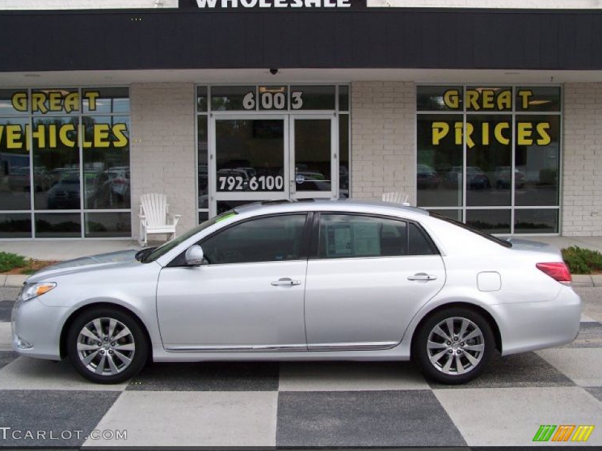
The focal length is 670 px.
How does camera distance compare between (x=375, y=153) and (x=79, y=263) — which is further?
(x=375, y=153)

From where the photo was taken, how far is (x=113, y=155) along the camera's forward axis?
45.9 feet

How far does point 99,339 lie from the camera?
5562mm

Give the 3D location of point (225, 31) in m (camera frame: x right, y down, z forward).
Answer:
(-1.31, -3.39, 11.70)

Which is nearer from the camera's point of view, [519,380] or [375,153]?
[519,380]

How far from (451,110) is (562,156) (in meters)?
2.58

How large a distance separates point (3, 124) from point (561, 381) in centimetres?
1222

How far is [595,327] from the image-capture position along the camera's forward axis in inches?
305

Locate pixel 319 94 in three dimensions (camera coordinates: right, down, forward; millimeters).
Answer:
(383, -2712, 13884)

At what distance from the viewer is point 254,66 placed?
11761 mm

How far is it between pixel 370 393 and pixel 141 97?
32.4ft

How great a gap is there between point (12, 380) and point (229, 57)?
292 inches

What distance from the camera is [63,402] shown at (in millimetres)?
5286

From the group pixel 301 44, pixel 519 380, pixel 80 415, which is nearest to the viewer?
pixel 80 415

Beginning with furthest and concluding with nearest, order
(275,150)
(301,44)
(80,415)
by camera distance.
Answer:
(275,150)
(301,44)
(80,415)

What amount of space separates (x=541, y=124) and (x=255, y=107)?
6096mm

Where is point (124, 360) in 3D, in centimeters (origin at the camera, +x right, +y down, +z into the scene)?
(-146, 112, 559)

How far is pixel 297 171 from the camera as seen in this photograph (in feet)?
45.8

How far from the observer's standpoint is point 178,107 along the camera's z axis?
1372cm

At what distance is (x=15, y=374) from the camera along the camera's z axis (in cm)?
600

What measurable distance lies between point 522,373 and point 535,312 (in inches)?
30.7

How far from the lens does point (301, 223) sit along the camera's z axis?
5805 mm

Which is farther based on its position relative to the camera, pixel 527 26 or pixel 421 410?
pixel 527 26
